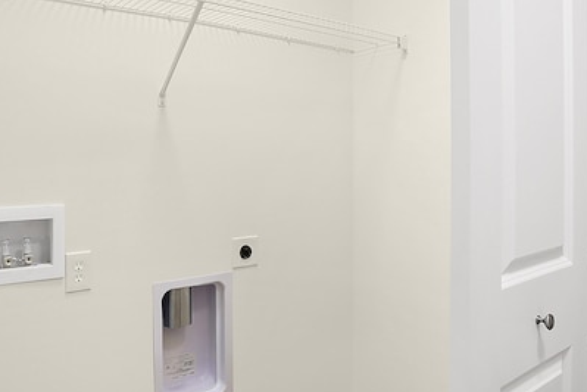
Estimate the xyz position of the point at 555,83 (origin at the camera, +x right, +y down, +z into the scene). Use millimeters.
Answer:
(537, -232, 1051)

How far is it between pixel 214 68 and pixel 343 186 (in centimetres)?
86

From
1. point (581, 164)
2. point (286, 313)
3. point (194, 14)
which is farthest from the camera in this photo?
point (286, 313)

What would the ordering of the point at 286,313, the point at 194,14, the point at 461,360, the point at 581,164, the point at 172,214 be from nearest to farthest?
1. the point at 461,360
2. the point at 581,164
3. the point at 194,14
4. the point at 172,214
5. the point at 286,313

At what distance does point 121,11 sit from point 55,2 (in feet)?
0.69

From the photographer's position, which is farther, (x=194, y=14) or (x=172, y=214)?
(x=172, y=214)

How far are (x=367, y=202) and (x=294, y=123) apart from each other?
0.52 metres

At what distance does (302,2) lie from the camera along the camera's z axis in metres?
2.19

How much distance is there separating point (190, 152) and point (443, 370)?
1.34 metres

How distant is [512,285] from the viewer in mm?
958

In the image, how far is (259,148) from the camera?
6.78 feet

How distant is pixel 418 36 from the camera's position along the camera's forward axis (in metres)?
2.10

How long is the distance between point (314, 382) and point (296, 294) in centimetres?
44

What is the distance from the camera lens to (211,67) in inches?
74.9

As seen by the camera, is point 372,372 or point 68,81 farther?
point 372,372

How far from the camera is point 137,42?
1710mm

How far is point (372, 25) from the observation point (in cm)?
229

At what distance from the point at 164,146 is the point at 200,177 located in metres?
0.19

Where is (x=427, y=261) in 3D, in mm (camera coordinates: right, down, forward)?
(556, 274, 2102)

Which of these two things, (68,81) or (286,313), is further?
(286,313)

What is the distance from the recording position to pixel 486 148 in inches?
35.1

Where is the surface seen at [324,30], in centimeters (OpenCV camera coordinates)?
(14, -76, 228)

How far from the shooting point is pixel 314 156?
7.42 feet
